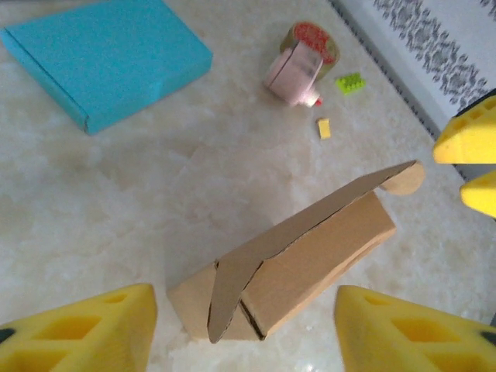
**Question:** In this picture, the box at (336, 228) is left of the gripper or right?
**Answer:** Easy: right.

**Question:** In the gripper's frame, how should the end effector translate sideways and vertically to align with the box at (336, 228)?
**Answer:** Move 6.5 cm right and 4.8 cm down.

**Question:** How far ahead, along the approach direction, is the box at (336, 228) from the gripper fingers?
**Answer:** 11.3 cm more.

